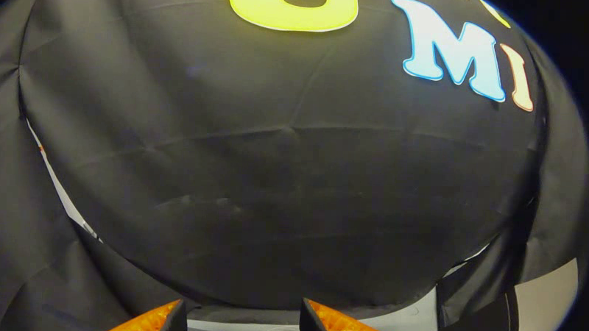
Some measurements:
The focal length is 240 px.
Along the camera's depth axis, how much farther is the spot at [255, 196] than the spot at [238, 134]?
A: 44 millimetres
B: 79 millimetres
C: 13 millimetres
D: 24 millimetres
B
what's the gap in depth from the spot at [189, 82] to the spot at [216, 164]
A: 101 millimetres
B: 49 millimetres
A
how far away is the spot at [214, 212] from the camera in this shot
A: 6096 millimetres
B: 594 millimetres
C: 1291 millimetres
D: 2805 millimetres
B
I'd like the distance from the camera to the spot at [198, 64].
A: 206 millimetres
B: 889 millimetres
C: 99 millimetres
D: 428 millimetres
D
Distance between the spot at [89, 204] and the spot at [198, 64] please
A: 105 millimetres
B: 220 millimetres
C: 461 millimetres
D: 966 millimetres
C
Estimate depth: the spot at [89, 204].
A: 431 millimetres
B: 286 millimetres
A
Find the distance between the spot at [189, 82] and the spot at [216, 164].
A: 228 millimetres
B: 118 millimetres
A
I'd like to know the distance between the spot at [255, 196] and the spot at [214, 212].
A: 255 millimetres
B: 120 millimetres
B
